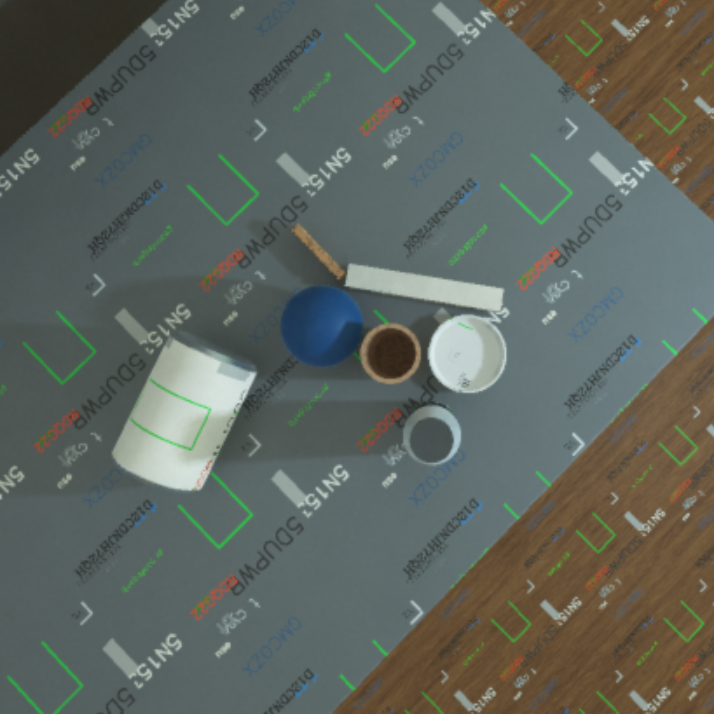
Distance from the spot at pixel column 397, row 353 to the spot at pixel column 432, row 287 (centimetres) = 6.3
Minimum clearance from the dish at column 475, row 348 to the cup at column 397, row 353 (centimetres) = 0.7
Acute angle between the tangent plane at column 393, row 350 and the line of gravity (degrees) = 90
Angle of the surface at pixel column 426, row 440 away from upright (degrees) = 90
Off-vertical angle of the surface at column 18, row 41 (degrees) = 0
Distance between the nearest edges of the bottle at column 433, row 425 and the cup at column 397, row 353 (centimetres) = 2.3
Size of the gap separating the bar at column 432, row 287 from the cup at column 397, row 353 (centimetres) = 2.8
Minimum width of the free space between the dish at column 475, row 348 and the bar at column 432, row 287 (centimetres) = 0.6
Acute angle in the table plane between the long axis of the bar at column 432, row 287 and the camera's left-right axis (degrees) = 10
